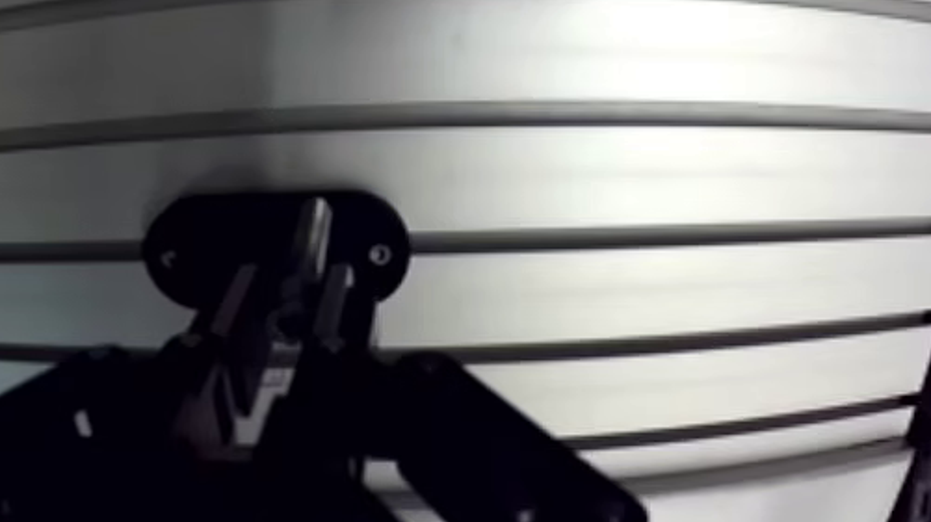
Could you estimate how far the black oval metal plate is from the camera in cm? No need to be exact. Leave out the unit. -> 26
